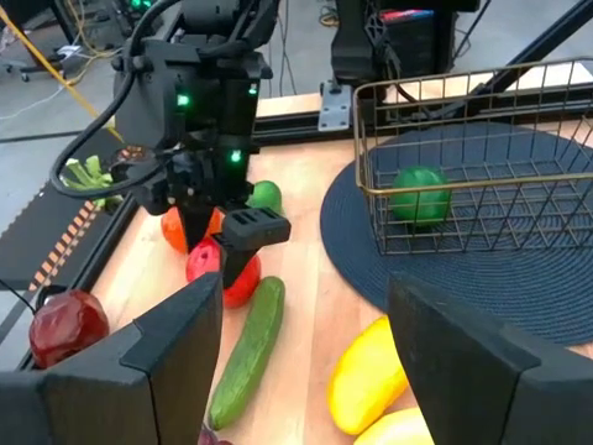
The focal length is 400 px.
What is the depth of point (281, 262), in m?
0.495
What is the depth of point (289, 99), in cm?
79.8
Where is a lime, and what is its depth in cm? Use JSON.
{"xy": [419, 205], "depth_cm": 42.8}
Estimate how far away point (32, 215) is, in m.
2.253
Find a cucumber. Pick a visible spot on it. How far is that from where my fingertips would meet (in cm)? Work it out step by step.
Where the fingertips would meet: at (304, 296), depth ≈ 11.0 cm
Cucumber: at (246, 365), depth ≈ 36.8 cm
Ahead = object depth - fingertip depth = 36.8 - 11.0 = 25.8 cm
Right of the fingertips ≈ -2.9 cm
Down from the fingertips ≈ 10.9 cm
Straight-line distance = √(ahead² + right² + down²) = √(25.8² + (-2.9)² + 10.9²) = 28.2 cm
